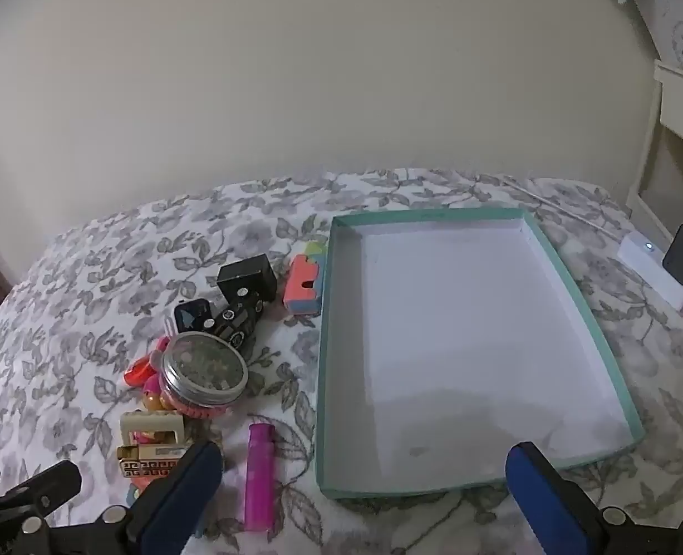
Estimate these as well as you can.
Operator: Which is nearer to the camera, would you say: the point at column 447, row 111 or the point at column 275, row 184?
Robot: the point at column 447, row 111
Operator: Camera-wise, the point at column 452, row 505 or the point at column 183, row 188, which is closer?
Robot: the point at column 452, row 505
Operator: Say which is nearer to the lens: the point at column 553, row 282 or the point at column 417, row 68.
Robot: the point at column 553, row 282
